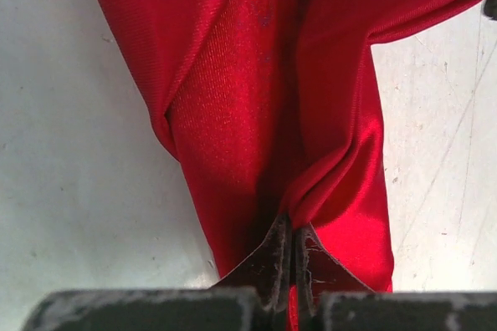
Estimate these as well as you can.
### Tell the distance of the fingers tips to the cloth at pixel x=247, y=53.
The cloth at pixel x=247, y=53 is 2.8 inches away.

